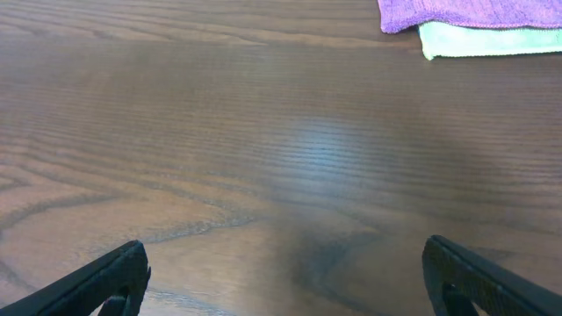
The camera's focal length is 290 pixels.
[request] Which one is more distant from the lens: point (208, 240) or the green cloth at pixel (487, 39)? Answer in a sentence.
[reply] My answer is the green cloth at pixel (487, 39).
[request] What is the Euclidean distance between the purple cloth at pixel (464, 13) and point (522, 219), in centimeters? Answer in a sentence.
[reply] I'd say 17.9 centimetres.
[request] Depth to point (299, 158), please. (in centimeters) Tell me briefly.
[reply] Estimated at 22.0 centimetres.
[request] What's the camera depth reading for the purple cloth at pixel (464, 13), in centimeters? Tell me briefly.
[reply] Depth: 24.9 centimetres.
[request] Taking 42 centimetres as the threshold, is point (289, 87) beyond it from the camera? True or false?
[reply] False.
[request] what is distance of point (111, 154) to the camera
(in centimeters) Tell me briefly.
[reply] About 23.6 centimetres.
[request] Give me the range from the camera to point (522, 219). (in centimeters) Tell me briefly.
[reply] About 18.4 centimetres from the camera.
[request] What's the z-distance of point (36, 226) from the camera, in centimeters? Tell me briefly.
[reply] Approximately 20.9 centimetres.
